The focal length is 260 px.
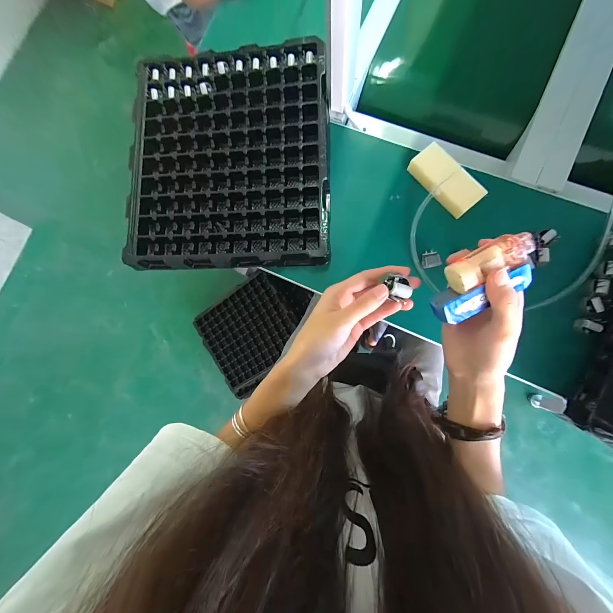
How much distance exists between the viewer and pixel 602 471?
939mm

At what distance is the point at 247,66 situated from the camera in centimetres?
47.0

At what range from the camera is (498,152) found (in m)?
0.49

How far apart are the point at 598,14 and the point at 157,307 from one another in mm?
1592

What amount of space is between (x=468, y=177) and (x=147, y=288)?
4.641 feet

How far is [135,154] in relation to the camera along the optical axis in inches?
18.54

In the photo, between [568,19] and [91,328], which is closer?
[568,19]

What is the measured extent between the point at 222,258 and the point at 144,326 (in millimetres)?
1108

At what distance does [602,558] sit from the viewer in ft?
3.16

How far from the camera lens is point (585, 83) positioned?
0.42 metres

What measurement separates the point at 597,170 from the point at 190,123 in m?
0.81

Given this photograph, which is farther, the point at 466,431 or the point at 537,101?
the point at 537,101

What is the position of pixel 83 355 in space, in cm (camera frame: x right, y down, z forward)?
(-109.8, 24.4, 127.2)

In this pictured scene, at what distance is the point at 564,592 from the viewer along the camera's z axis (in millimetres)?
207

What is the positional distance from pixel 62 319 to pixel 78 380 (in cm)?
31.4

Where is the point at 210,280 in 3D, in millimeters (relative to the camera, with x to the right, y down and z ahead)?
(-452, -122, 1215)

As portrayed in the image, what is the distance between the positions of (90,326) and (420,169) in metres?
1.56

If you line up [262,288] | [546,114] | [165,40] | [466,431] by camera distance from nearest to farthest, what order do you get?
[466,431]
[546,114]
[262,288]
[165,40]

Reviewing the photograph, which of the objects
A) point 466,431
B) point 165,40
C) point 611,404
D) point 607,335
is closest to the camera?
point 466,431

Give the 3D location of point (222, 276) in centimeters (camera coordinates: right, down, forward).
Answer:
(-38.8, -13.9, 119.2)

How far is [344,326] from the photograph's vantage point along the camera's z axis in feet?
0.80

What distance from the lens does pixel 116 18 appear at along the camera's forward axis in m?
1.43

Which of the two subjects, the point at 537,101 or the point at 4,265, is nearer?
the point at 537,101
